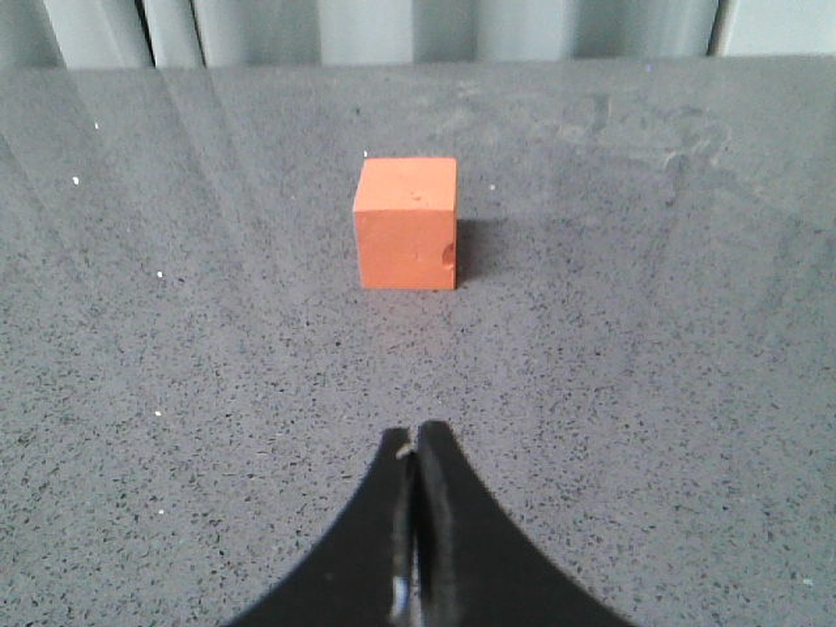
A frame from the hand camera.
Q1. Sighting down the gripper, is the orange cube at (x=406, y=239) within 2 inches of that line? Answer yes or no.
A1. yes

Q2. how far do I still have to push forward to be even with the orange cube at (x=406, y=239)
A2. The orange cube at (x=406, y=239): 10.7 inches.

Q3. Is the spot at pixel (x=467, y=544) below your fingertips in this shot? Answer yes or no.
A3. Yes.

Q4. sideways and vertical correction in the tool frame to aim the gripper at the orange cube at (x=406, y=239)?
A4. Move the gripper 0.4 inches to the left and 1.2 inches down.

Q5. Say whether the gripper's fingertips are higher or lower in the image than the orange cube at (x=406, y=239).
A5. In the image, the gripper's fingertips appear lower than the orange cube at (x=406, y=239).

